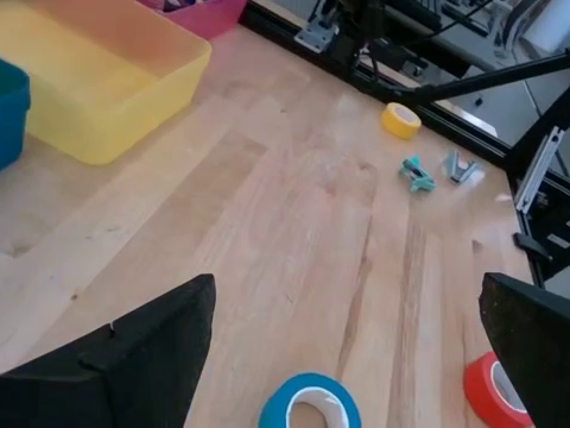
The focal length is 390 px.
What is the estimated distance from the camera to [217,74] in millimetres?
518

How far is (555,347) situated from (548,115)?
2.200ft

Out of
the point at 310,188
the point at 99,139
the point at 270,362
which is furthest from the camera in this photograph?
the point at 310,188

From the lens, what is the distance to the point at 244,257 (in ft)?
1.083

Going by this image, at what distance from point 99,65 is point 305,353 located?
378mm

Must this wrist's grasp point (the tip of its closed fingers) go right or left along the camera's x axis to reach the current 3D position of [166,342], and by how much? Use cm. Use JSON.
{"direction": "left", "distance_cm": 4.1}

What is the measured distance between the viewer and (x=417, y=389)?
301mm

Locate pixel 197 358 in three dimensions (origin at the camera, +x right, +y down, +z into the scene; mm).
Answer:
(-21, 35, 94)

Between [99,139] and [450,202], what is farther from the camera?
[450,202]

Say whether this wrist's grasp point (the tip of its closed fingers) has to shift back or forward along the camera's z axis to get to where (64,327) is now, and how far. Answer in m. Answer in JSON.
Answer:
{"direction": "forward", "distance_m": 0.137}

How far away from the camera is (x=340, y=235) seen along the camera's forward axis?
0.392 m

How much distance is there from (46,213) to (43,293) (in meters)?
0.067

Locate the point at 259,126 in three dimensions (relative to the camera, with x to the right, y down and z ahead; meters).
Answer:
(-0.030, -0.106, 0.471)

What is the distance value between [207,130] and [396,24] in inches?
26.02

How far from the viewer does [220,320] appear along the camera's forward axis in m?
0.285

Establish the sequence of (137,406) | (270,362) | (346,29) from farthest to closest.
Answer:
1. (346,29)
2. (270,362)
3. (137,406)

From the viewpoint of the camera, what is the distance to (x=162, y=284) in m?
0.288

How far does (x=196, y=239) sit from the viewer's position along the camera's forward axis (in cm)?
32.6

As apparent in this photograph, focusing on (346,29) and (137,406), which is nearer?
(137,406)

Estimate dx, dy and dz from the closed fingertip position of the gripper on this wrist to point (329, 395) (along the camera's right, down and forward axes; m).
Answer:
(0.013, 0.098, 0.140)

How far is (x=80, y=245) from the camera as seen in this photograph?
28.6cm

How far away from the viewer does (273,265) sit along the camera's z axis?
336 millimetres

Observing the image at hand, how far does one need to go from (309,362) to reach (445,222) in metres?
0.286

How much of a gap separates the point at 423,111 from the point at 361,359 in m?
0.490

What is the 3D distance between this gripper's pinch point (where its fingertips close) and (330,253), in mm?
264

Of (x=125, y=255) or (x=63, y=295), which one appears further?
(x=125, y=255)

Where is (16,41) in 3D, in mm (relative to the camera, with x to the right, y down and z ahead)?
(-278, -179, 414)
